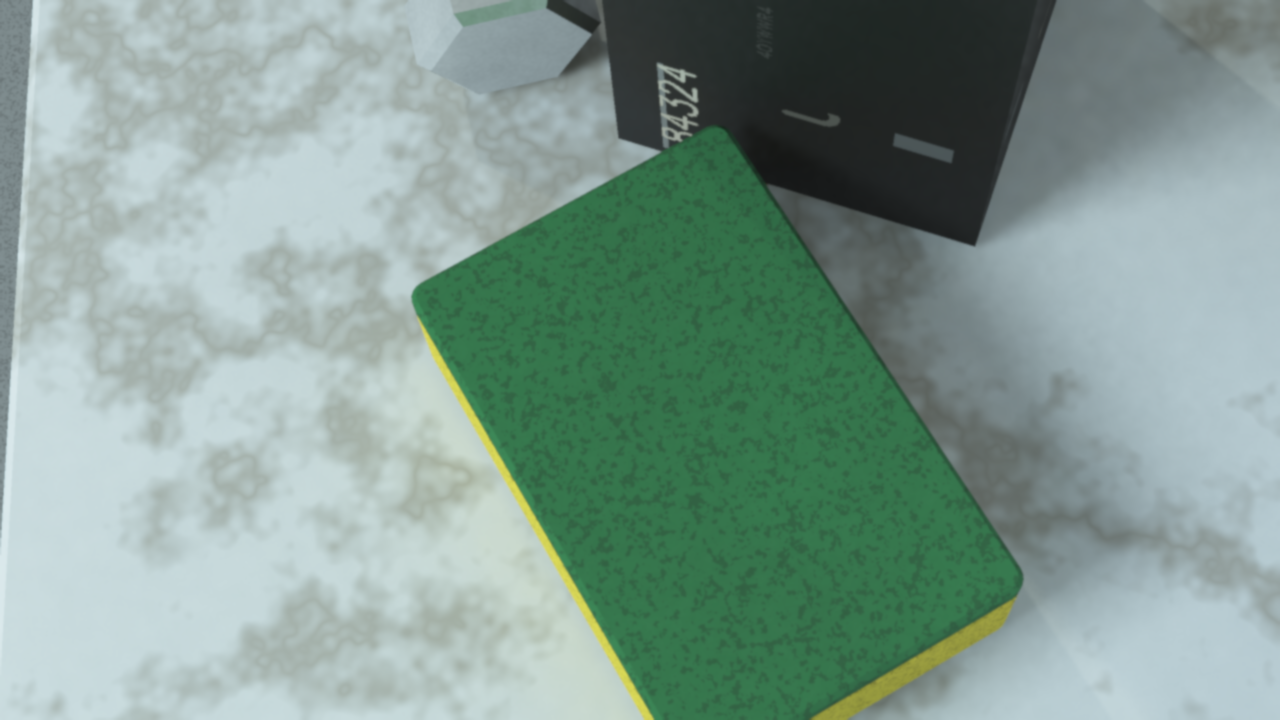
Question: Measure the straight-line distance from the surface at (720, 9) to the sponge near (715, 448). Round it.
Answer: Straight line: 7 centimeters.

Question: Compute the depth of the sponge near (715, 448) in camera coordinates. Round it.
Answer: 38 centimeters from the camera.

Question: Tell me the distance from the viewpoint to the surface at (1102, 25). Round it.
Answer: It's roughly 43 centimeters from the lens.

